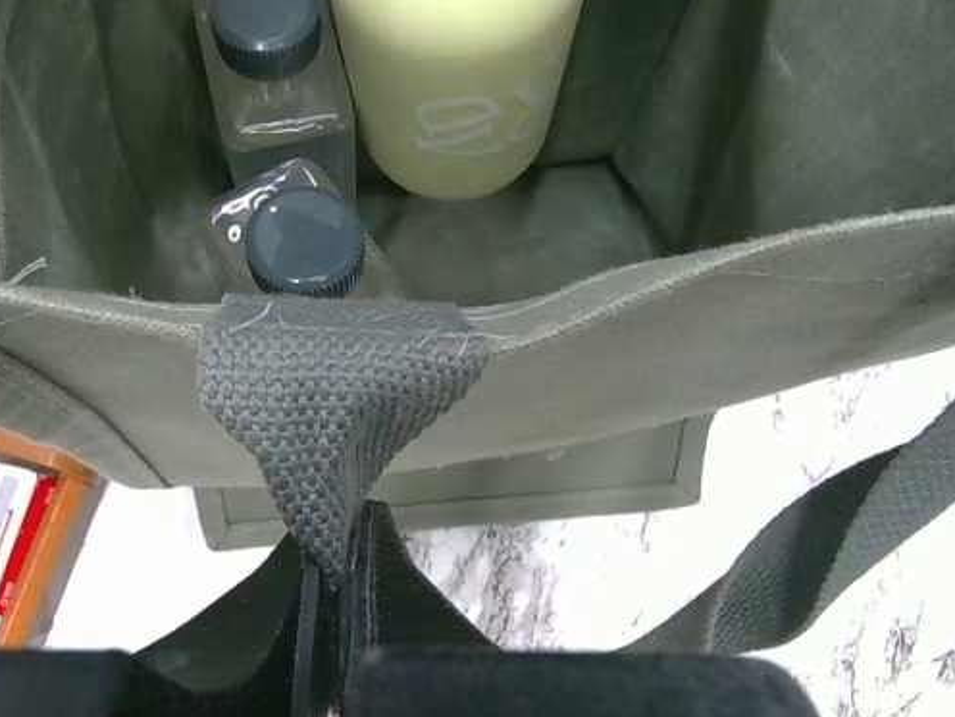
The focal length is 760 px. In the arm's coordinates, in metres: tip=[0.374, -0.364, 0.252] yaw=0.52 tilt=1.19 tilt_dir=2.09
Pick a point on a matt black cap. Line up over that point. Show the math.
Matt black cap: at (266, 10)
Where the gripper would land: (346, 518)
Offset right in the image ≈ -0.028 m
Offset up in the image ≈ 0.172 m
Image right, in the arm's axes = (cos(yaw), sin(yaw)) = (cos(0.52), sin(0.52)) = (0.868, 0.497)
Image up, in the arm's axes = (-sin(yaw), cos(yaw)) = (-0.497, 0.868)
Move = offset right × image right + offset up × image up = -0.028 × (0.868, 0.497) + 0.172 × (-0.497, 0.868) = (-0.110, 0.135) m
Goal = tip + move = (0.374, -0.364) + (-0.110, 0.135) = (0.264, -0.229) m
Length of the move = √((-0.110)² + 0.135²) = 0.174 m
Already lined up (within 0.02 m)? 0.174 ≥ 0.02, so no
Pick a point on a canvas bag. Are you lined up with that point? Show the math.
Canvas bag: at (746, 220)
Where the gripper would land: (346, 518)
Offset right in the image ≈ 0.139 m
Offset up in the image ≈ 0.123 m
Image right, in the arm's axes = (cos(yaw), sin(yaw)) = (cos(0.52), sin(0.52)) = (0.868, 0.497)
Image up, in the arm's axes = (-sin(yaw), cos(yaw)) = (-0.497, 0.868)
Move = offset right × image right + offset up × image up = 0.139 × (0.868, 0.497) + 0.123 × (-0.497, 0.868) = (0.060, 0.176) m
Goal = tip + move = (0.374, -0.364) + (0.060, 0.176) = (0.434, -0.188) m
Length of the move = √(0.060² + 0.176²) = 0.186 m
Lined up (within 0.02 m)? 0.186 ≥ 0.02, so no
